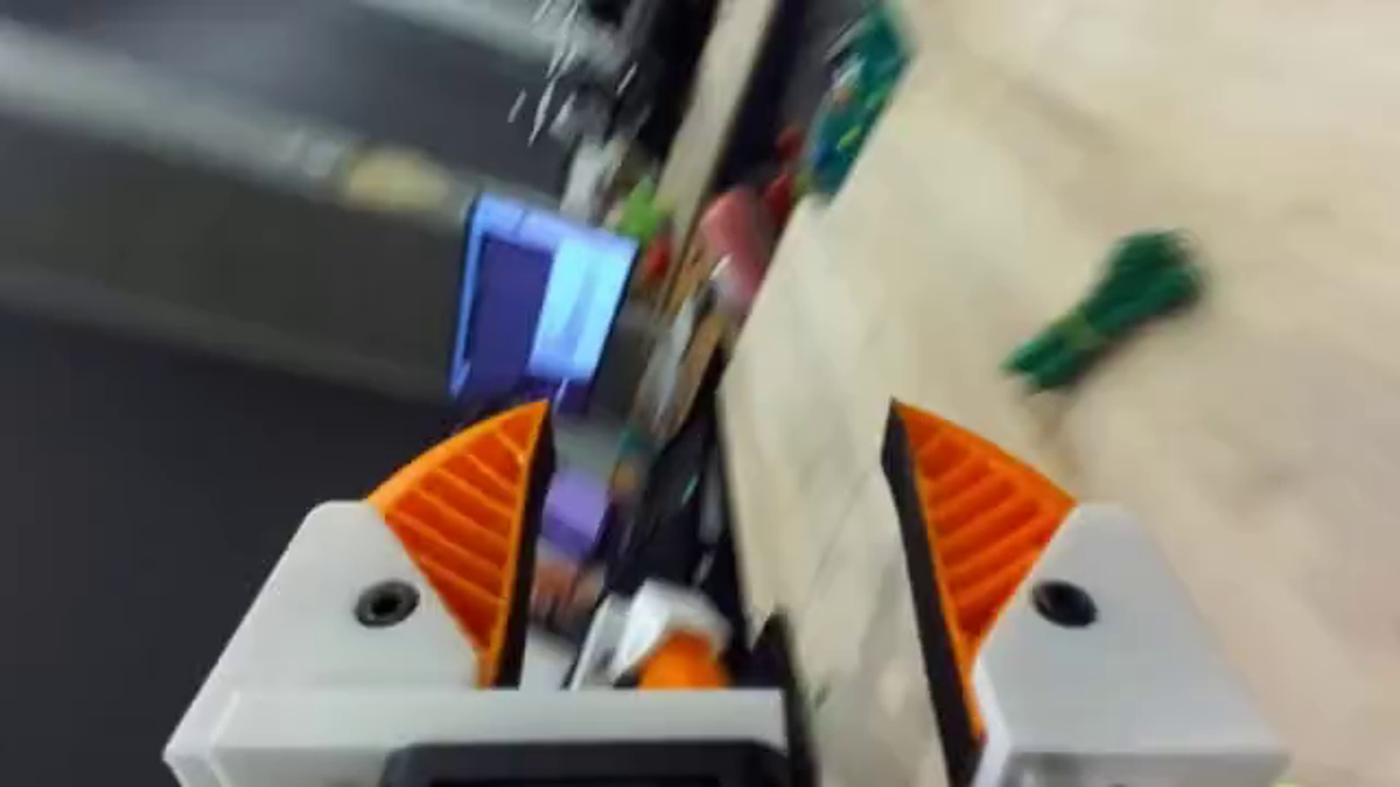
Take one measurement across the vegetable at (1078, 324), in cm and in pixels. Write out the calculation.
Real size ≈ 9.9 cm
Edges: (1009, 371), (1189, 251)
Size in pixels = √((1189 − 1009)² + (371 − 251)²) = 216 px
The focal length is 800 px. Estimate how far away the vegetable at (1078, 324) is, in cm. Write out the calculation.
Distance from the camera = focal length × real size ÷ size in pixels = 800 × 9.9 ÷ 216 = 36.7 cm
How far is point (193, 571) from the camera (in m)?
1.943
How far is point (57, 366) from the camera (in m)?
2.143
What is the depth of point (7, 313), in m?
2.175
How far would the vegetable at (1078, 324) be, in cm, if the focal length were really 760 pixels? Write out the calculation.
Distance from the camera = focal length × real size ÷ size in pixels = 760 × 9.9 ÷ 216 = 34.8 cm
